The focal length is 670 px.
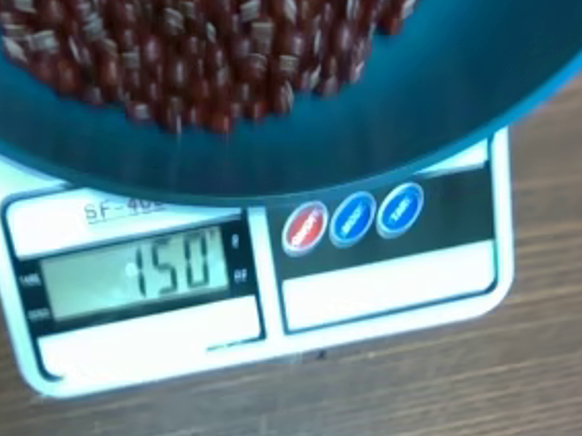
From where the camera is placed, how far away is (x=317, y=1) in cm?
16.2

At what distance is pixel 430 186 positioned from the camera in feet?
0.671

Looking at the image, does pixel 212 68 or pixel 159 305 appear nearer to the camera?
pixel 212 68

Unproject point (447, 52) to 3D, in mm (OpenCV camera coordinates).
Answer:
(33, -36, 156)

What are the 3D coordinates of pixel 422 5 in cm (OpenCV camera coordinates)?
(3.0, -5.1, 17.1)

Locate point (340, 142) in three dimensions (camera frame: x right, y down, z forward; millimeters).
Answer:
(9, -15, 141)

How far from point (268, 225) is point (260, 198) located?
86 mm

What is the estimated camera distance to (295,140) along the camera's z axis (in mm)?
151

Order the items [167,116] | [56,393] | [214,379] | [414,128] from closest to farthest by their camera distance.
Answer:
1. [414,128]
2. [167,116]
3. [56,393]
4. [214,379]

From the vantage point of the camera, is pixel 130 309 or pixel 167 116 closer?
pixel 167 116

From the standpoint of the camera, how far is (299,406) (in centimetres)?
21.9

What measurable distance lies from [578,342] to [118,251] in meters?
0.158

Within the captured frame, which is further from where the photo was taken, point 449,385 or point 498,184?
point 449,385

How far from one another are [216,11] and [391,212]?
0.080m

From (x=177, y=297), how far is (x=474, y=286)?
3.56 inches

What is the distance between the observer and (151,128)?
0.156 metres

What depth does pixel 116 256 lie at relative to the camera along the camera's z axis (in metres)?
0.186

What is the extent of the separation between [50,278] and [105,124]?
5.7cm

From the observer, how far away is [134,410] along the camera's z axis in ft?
0.681

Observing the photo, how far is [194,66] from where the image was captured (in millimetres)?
157

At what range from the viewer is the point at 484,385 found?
0.232m

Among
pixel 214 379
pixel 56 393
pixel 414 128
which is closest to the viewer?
pixel 414 128
